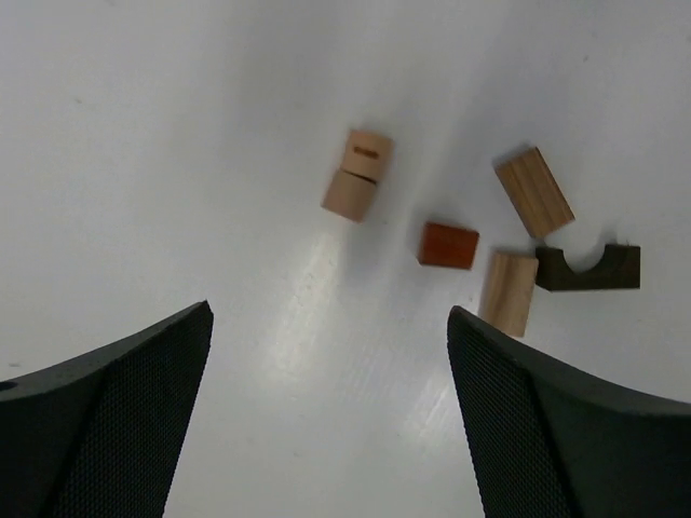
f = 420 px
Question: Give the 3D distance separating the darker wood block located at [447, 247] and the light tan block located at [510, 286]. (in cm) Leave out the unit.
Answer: 5.1

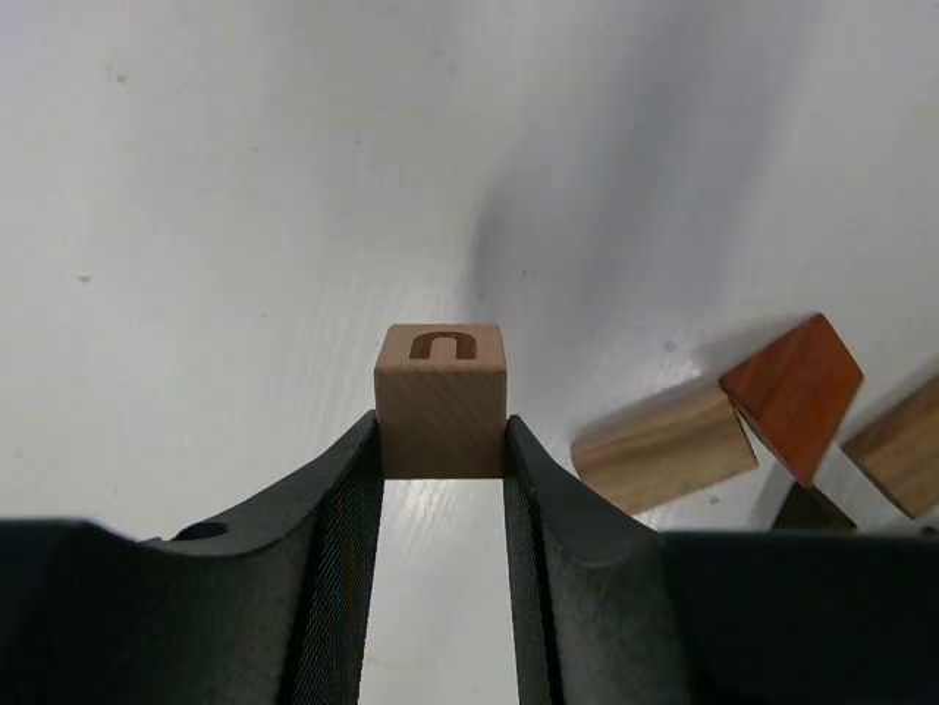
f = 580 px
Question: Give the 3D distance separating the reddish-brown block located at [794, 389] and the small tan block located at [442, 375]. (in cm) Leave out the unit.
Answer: 12.1

